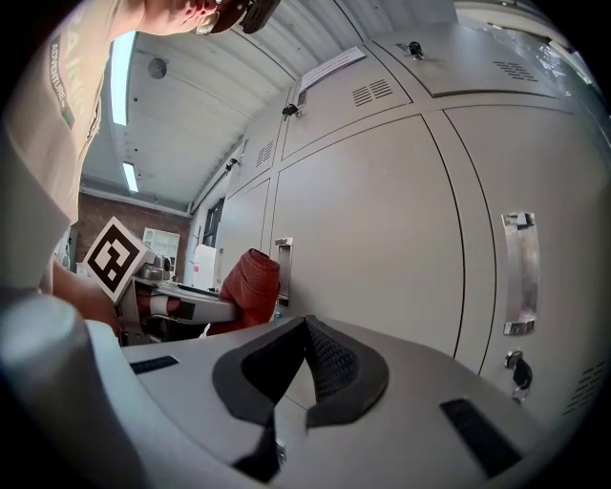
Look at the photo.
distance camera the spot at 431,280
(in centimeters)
10.2

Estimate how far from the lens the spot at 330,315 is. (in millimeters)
159

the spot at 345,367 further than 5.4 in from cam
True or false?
False

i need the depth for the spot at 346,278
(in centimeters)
15.6

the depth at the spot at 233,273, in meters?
0.166

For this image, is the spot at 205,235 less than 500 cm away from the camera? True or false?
True

